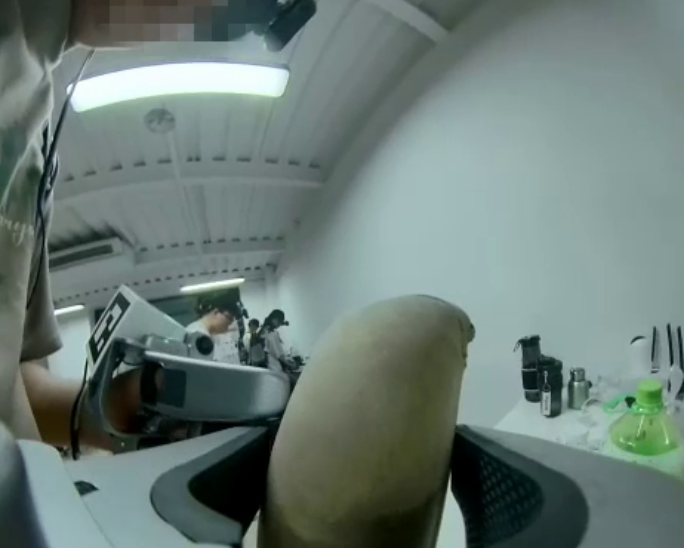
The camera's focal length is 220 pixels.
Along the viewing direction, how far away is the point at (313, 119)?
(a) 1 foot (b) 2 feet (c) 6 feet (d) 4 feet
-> (c)
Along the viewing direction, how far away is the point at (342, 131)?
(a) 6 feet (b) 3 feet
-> (a)
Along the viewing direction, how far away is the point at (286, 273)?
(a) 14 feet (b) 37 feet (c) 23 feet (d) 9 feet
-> (a)
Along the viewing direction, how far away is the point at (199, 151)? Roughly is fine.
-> 6 feet
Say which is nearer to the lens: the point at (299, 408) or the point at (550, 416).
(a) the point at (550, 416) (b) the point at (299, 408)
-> (b)
